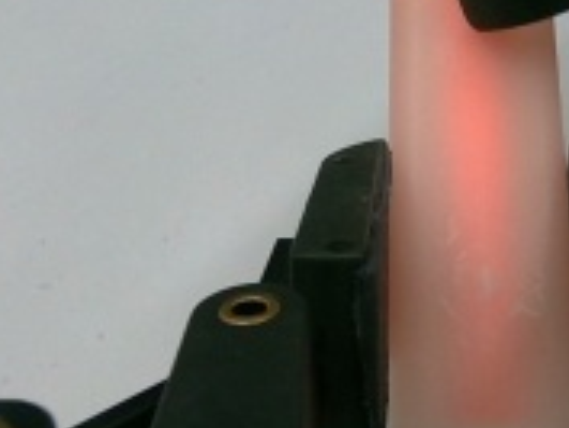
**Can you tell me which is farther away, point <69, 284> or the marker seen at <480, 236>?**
point <69, 284>

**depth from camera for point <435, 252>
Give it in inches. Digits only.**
3.7

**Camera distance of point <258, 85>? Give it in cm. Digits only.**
28.2

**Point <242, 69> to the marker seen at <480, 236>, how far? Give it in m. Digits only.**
0.212

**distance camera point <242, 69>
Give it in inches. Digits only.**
11.5

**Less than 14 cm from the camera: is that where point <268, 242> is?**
No

